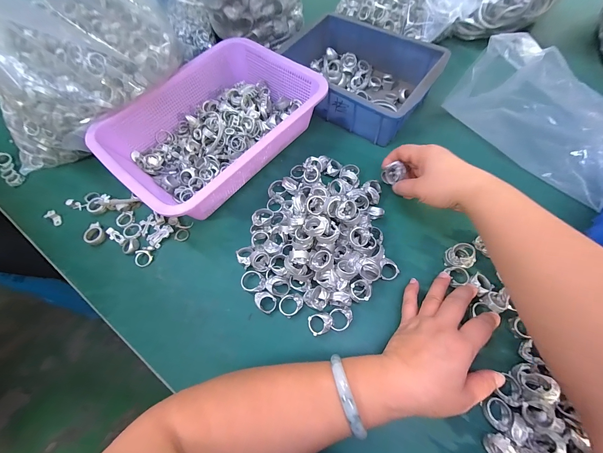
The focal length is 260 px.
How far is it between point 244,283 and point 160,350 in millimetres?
122

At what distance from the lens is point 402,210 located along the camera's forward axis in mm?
369

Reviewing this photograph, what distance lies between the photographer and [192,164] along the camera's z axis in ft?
1.27

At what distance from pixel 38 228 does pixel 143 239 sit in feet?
0.53

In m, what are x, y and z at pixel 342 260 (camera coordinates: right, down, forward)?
(0.050, 0.041, 0.311)

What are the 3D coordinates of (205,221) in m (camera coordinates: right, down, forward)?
(-0.138, -0.007, 0.372)

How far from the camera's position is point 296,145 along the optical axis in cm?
42.7

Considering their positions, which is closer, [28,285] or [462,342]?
[462,342]

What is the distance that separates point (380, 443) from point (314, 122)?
437mm

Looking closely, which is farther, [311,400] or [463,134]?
[463,134]

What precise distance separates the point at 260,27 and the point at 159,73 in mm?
212

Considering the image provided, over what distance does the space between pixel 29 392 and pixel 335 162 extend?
1.36 meters

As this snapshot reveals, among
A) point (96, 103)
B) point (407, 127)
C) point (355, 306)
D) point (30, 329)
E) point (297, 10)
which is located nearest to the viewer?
point (355, 306)

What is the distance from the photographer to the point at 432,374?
0.736ft

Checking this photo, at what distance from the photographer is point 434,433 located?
10.11 inches

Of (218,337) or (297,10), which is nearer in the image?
(218,337)

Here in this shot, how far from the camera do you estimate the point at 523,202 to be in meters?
0.23

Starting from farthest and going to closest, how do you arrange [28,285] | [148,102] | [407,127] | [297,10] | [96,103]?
1. [28,285]
2. [297,10]
3. [407,127]
4. [148,102]
5. [96,103]

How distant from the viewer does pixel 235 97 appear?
0.42 metres

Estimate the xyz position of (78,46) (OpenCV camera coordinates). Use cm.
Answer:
(-29.0, -23.4, 33.6)

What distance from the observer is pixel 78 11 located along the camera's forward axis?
357mm

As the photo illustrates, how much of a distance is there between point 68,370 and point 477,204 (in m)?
1.34

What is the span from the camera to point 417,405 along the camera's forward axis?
22.1 centimetres
